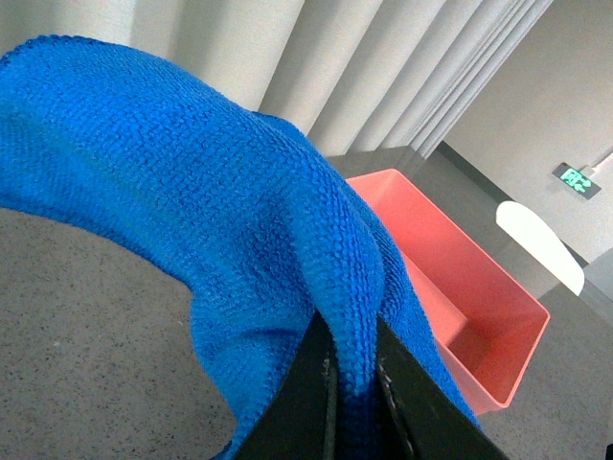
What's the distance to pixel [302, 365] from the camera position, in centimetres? approx. 7.1 centimetres
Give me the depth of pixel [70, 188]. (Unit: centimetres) approx. 11.9 centimetres
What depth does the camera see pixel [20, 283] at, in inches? approx. 14.2 inches
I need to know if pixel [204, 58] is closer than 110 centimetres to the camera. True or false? true
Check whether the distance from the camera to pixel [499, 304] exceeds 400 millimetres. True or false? true
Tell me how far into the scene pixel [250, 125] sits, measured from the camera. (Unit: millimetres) approx. 104 millimetres
